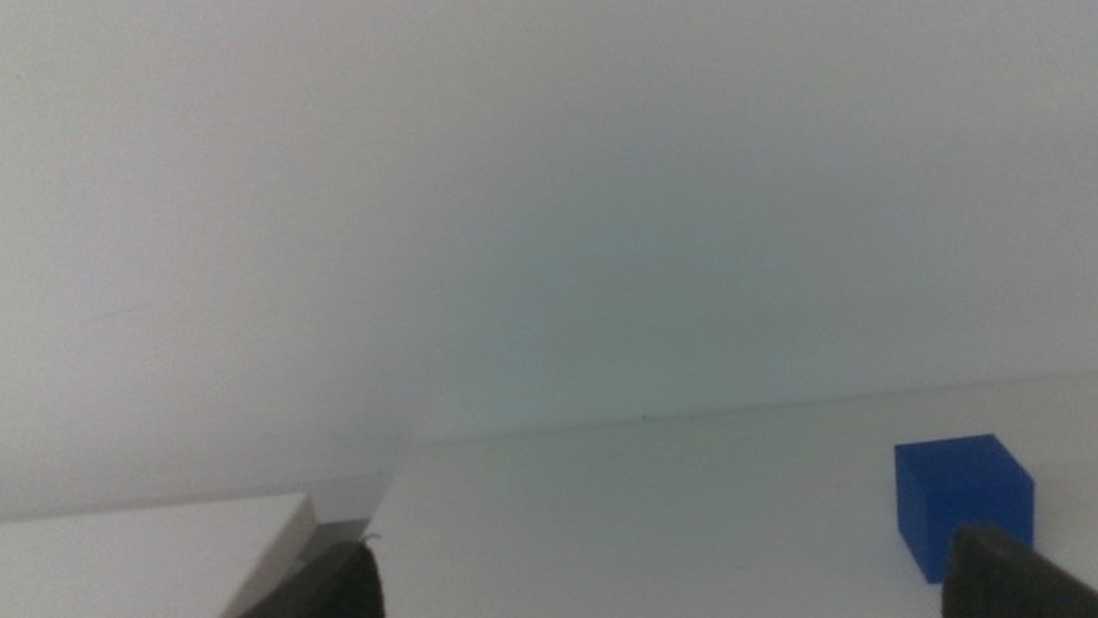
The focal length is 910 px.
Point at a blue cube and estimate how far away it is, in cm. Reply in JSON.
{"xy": [965, 485], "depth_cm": 43.3}
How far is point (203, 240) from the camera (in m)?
0.630
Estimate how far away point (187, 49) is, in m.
0.583
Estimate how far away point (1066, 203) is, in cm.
60.3
